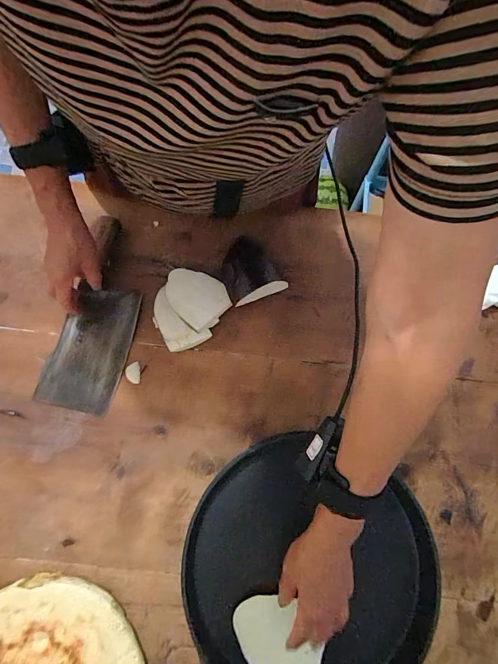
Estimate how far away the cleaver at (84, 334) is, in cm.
55.4
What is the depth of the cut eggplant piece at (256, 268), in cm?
57.6
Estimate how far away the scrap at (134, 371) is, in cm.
53.7
